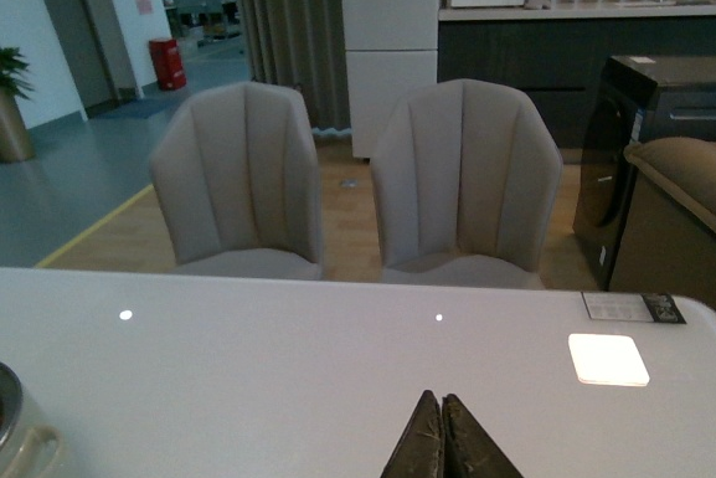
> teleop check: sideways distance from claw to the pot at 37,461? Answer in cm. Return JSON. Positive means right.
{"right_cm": -28.7}
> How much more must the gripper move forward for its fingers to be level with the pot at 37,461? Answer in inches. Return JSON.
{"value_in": 7.4}
